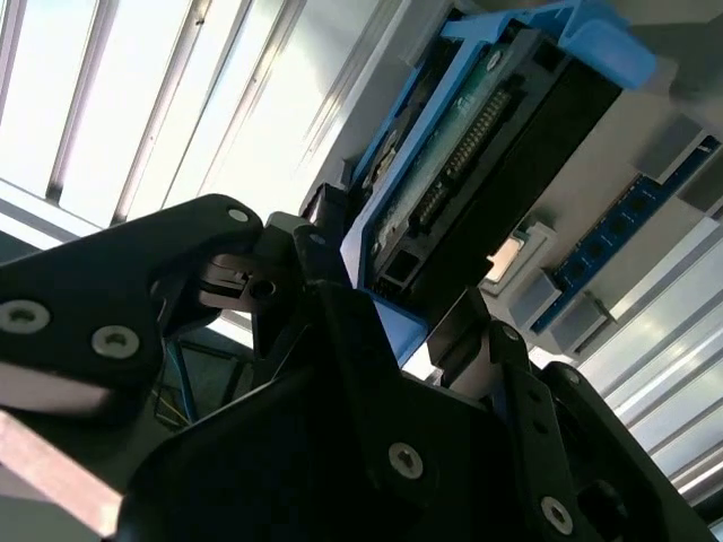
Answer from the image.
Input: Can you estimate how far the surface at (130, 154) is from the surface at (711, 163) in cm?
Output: 32.5
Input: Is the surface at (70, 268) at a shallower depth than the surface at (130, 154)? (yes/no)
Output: Yes.
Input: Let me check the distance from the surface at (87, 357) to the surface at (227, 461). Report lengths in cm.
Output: 2.4
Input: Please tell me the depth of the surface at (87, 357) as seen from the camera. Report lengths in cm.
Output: 6.2
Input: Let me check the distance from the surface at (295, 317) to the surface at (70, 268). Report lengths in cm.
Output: 4.6
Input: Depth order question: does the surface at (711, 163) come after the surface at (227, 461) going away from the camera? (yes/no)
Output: Yes.
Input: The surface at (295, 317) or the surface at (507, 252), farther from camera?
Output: surface at (507, 252)
